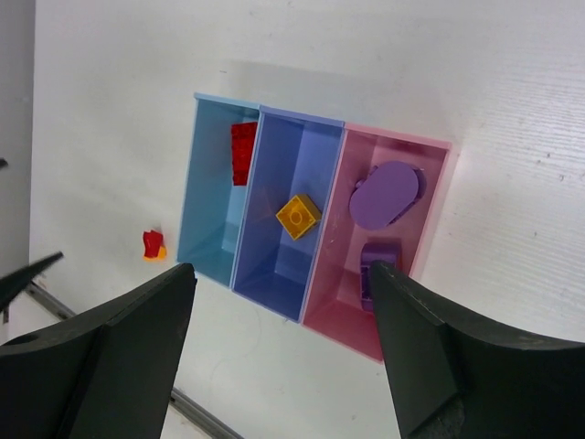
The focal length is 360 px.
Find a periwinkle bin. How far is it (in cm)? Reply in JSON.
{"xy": [297, 145], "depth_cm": 35.3}
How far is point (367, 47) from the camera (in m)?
0.31
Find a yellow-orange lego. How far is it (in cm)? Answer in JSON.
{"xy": [299, 215], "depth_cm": 34.3}
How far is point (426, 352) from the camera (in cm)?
8.5
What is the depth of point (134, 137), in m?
0.48
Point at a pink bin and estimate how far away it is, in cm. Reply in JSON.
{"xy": [334, 313], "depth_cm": 32.9}
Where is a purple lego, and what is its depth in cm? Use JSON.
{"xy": [382, 197], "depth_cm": 28.9}
